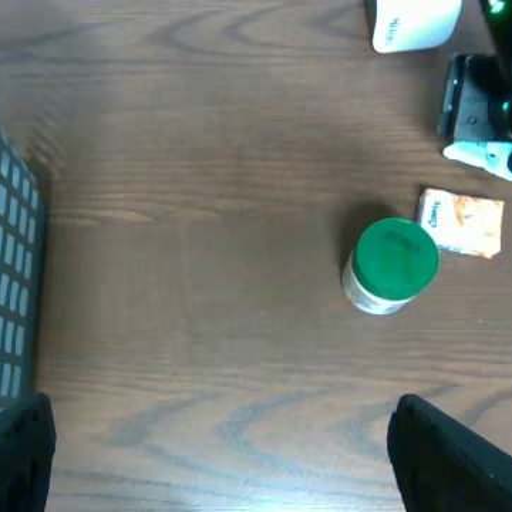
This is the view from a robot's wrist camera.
jaw tip to the green-lidded jar distance	30.8 cm
